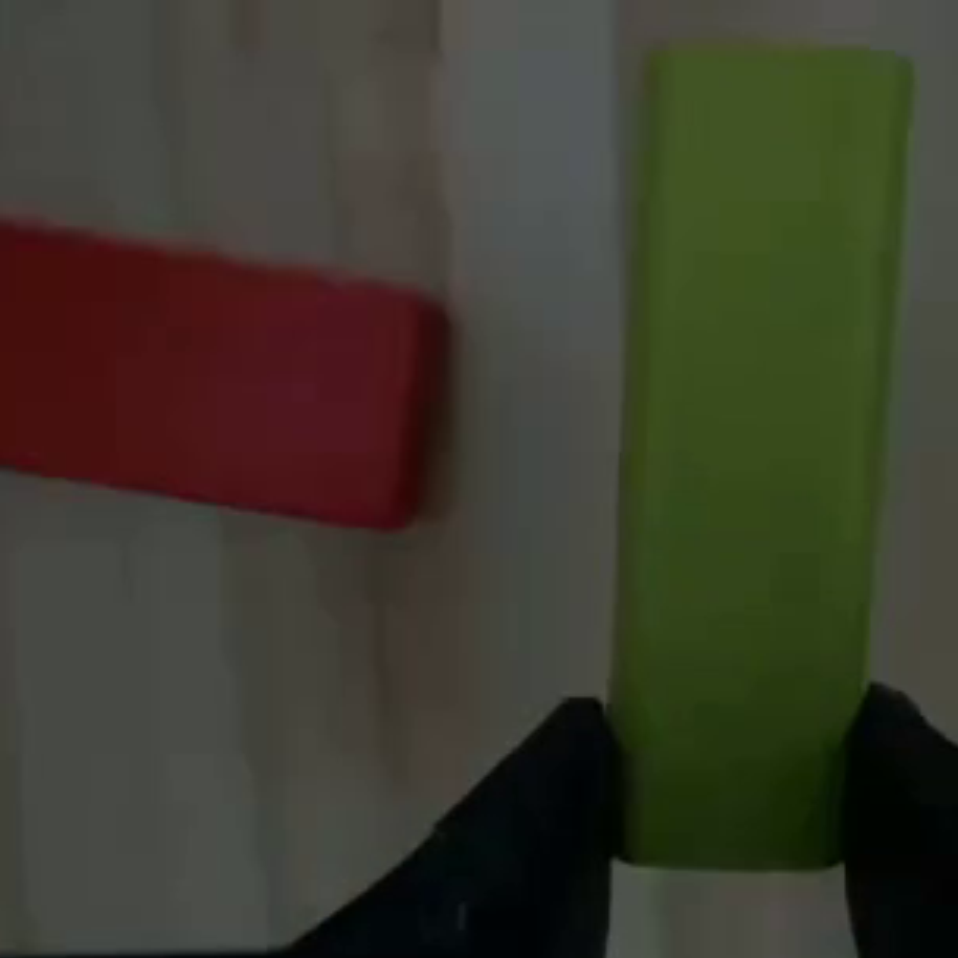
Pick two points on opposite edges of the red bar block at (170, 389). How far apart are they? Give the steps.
True size ~ 2.9 cm
Endpoints: (153, 492), (193, 254)
Size in pixels = sqrt((193 - 153)**2 + (492 - 254)**2) = 241 px
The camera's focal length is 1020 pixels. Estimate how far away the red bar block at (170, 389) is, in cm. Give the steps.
Distance = focal length * true size / size in pixels = 1020 * 2.9 / 241 = 12.3 cm
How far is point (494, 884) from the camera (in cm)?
6.6
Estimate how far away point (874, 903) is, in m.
0.088
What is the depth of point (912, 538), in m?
0.136
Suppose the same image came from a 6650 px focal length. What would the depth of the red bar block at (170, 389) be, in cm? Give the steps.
Distance = focal length * true size / size in pixels = 6650 * 2.9 / 241 = 80.0 cm
